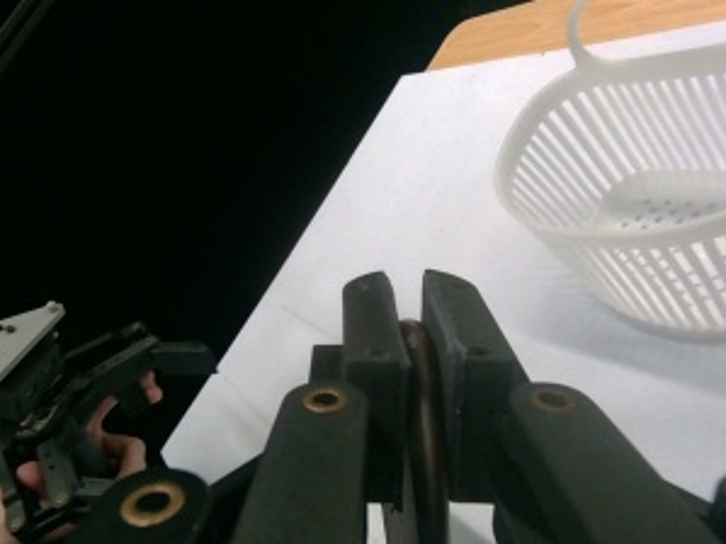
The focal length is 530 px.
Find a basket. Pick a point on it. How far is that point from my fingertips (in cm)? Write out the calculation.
Where the fingertips would meet: at (397, 321), depth ≈ 11.2 cm
Basket: at (683, 176), depth ≈ 28.7 cm
Forward = object depth - fingertip depth = 28.7 - 11.2 = 17.5 cm
Right of the fingertips ≈ 17.0 cm
Down from the fingertips ≈ -6.9 cm
Total distance = √(forward² + right² + down²) = √(17.5² + 17.0² + (-6.9)²) = 25.4 cm
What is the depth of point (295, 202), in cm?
126.6
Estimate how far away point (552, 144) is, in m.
0.285
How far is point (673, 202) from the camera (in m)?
0.290
